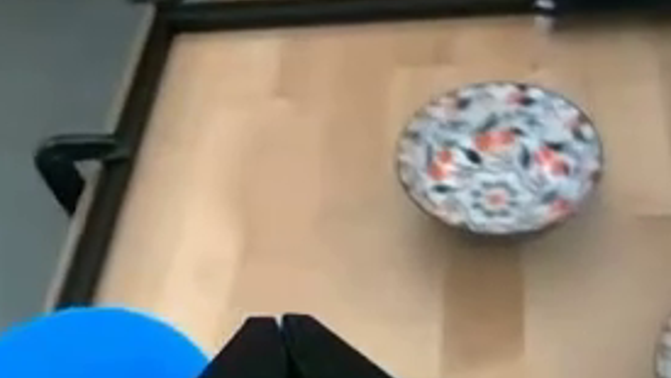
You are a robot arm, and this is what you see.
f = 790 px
* **farther object (point 416,349 | point 218,167):** Point 218,167.
* **point 23,159 depth (from camera):** 172.1 cm.
* **point 545,6 z distance from camera:** 64.0 cm.
* **point 181,193 camera depth:** 59.8 cm.
* **point 391,157 camera depth:** 59.5 cm.
* **point 359,301 distance from lens:** 52.8 cm.
